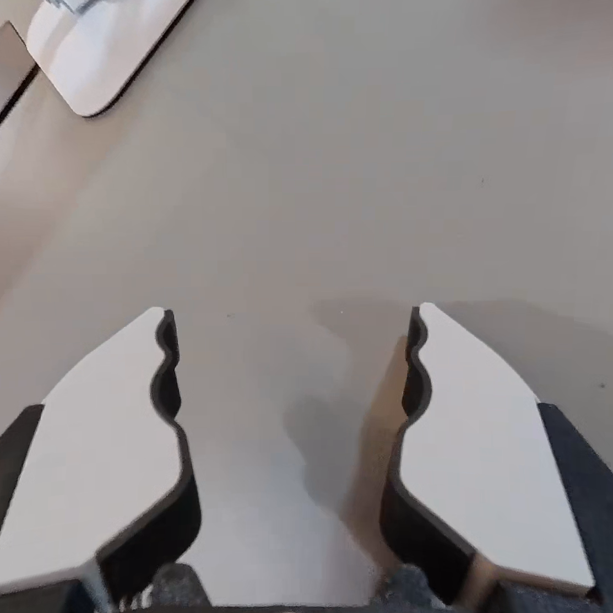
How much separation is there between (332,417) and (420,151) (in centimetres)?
10.2

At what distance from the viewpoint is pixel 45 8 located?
1.176ft

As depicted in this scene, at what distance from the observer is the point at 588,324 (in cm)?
12.6

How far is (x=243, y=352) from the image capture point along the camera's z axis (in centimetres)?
17.8

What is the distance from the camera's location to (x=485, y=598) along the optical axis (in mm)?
60

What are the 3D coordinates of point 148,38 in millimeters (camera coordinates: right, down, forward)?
(-94, -157, 275)

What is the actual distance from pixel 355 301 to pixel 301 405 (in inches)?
1.67

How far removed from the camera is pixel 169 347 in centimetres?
11.9

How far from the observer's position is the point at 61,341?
9.27 inches

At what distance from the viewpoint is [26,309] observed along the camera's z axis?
0.855 feet

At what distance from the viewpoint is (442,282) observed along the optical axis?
15.0cm

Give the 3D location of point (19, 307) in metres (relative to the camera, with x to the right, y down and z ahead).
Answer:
(-0.173, 0.002, 0.265)

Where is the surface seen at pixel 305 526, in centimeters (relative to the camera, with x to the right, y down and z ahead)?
(0.0, 7.5, 14.4)

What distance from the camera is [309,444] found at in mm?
153

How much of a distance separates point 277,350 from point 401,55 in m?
0.128
